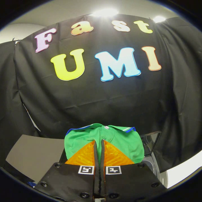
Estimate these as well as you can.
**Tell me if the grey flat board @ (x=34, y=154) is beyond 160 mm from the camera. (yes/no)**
Yes

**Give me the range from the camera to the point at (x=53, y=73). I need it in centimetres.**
75.3 cm

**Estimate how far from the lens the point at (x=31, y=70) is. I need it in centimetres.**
68.0 cm

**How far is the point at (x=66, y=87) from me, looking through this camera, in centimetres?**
80.9 cm

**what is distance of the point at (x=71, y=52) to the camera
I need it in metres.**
0.713 m

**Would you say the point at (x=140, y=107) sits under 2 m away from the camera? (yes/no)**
Yes

